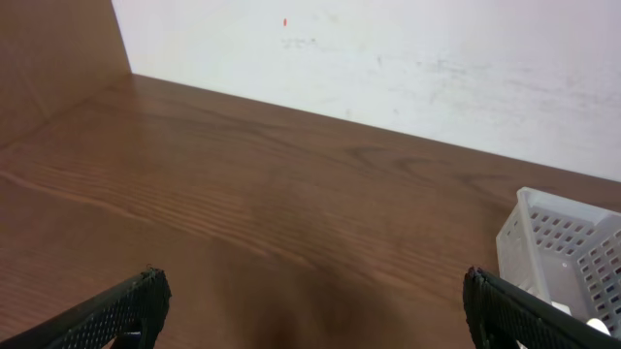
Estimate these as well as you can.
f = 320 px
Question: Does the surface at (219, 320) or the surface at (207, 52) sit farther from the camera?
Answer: the surface at (207, 52)

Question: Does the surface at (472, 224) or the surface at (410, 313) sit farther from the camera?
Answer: the surface at (472, 224)

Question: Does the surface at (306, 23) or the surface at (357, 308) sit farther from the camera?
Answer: the surface at (306, 23)

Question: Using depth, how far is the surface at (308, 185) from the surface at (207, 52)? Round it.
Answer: 14 inches

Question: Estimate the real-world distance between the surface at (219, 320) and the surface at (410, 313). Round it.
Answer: 8 inches

